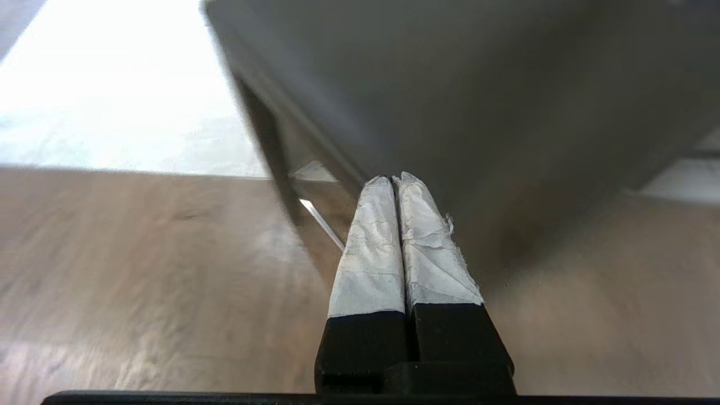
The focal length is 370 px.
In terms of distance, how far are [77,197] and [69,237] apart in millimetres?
118

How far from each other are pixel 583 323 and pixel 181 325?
898 mm

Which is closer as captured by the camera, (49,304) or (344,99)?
(344,99)

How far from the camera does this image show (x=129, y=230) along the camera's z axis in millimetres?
929

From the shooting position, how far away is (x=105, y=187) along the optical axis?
99.0 cm

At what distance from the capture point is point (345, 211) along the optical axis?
94.3cm

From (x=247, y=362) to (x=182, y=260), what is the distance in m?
0.298

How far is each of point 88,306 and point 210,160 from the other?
457 millimetres

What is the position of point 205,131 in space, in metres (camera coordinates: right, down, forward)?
(-0.456, -0.221, 1.071)

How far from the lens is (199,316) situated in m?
0.831

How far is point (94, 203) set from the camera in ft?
3.173

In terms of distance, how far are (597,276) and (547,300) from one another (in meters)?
0.142

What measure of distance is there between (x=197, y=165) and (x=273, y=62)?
74.4cm

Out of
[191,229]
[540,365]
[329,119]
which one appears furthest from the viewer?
[191,229]

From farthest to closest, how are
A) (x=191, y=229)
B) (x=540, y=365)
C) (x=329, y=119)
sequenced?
1. (x=191, y=229)
2. (x=540, y=365)
3. (x=329, y=119)

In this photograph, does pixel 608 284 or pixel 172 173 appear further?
pixel 172 173

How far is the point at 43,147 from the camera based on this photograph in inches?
41.64

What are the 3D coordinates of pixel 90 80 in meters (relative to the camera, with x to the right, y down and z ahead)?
(-0.876, -0.410, 1.177)

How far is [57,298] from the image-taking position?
0.853m

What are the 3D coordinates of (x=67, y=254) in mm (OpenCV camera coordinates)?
(-730, 119, 903)

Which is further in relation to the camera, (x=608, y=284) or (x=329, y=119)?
(x=608, y=284)

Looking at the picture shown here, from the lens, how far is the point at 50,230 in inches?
36.78

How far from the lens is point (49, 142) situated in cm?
106.4
